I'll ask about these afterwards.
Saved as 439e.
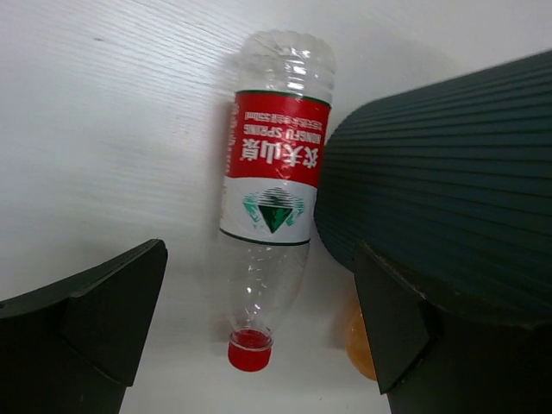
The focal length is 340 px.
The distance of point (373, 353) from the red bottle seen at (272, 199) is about 4.2 inches.
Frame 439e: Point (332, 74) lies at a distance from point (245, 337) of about 7.5 inches.
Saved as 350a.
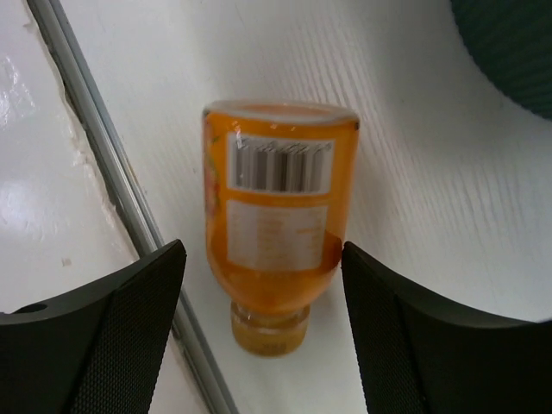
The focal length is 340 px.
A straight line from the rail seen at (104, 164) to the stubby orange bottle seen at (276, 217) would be 5.1 inches long.
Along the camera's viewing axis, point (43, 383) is 2.5 inches out.
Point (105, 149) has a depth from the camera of 7.7 inches.
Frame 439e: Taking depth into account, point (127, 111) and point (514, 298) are 8.9 inches apart.
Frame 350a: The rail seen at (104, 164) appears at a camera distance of 7.8 inches.
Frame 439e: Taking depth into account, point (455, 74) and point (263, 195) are 9.3 inches apart.
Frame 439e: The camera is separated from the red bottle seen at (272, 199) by 8.0 inches.
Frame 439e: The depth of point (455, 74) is 12.2 inches.
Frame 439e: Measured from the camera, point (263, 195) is 8.0 inches away.
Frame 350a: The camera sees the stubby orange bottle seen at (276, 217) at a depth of 4.7 inches.
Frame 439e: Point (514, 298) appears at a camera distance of 4.8 inches.
